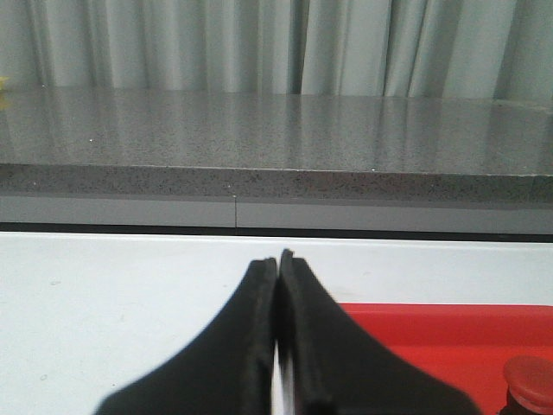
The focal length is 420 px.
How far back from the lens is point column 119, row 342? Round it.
15 in.

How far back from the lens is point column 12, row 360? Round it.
14 in.

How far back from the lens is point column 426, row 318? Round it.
15 in.

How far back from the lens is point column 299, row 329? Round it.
3 in.

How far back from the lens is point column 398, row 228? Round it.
23 in.

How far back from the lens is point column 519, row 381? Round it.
10 in.

